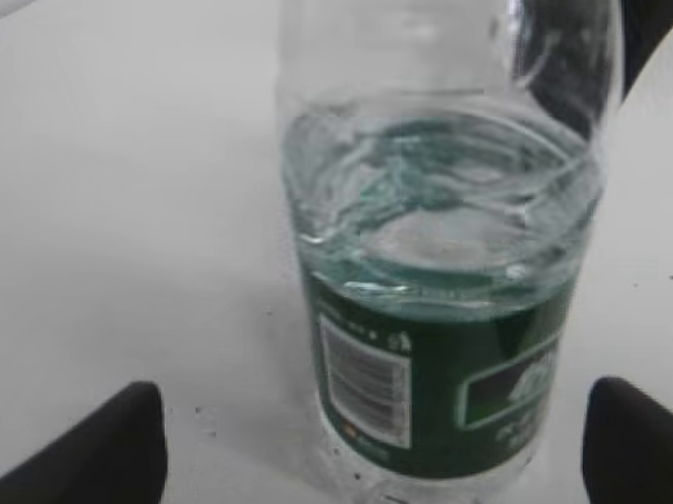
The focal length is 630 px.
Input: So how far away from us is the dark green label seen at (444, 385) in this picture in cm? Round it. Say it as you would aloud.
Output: Eleven centimetres
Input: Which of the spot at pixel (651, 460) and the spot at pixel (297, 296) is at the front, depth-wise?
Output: The spot at pixel (651, 460)
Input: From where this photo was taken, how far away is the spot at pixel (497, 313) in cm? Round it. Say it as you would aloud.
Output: Ten centimetres
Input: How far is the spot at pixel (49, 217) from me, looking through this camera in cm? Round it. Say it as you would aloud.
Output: Twenty-six centimetres
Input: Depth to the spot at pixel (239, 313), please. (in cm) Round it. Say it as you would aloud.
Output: Twenty-one centimetres
